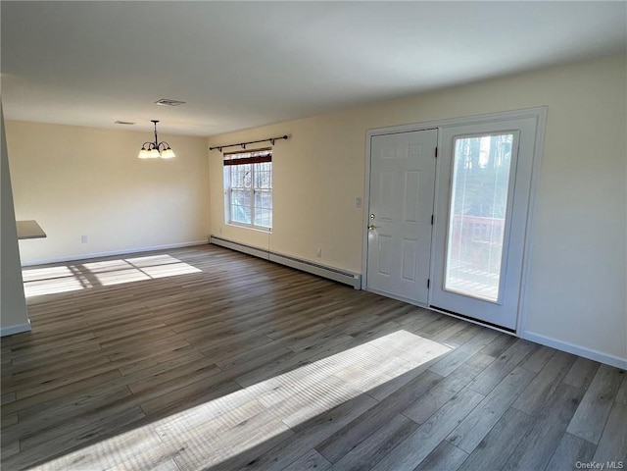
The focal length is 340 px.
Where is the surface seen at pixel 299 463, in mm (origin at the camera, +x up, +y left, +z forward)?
(-1199, 75, 1808)

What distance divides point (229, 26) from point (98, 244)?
18.9 feet

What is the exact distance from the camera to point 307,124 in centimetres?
523

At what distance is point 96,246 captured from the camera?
253 inches

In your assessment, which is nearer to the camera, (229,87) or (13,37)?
(13,37)

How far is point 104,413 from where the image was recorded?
2.18 m

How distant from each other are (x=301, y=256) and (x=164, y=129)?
353 centimetres

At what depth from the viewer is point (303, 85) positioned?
345 centimetres

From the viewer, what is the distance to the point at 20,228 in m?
4.20

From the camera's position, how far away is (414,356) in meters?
2.90

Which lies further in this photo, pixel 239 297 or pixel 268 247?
pixel 268 247

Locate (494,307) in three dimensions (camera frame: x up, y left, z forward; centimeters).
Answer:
(-72, -180, 341)

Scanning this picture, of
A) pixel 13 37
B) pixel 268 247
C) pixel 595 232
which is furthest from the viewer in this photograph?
pixel 268 247

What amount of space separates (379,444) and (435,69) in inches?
112

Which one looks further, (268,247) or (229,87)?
(268,247)

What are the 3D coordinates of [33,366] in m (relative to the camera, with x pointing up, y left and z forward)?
(-1.03, 2.21, 2.71)

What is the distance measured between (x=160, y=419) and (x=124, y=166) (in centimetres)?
574

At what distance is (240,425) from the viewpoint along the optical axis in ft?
6.84

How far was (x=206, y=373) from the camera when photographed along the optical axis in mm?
2635

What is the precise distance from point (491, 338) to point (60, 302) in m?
4.77

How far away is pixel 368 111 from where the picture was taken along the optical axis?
4348mm

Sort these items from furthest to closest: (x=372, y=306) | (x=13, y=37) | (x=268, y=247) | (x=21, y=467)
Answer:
(x=268, y=247) → (x=372, y=306) → (x=13, y=37) → (x=21, y=467)

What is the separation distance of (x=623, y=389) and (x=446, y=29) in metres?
2.78
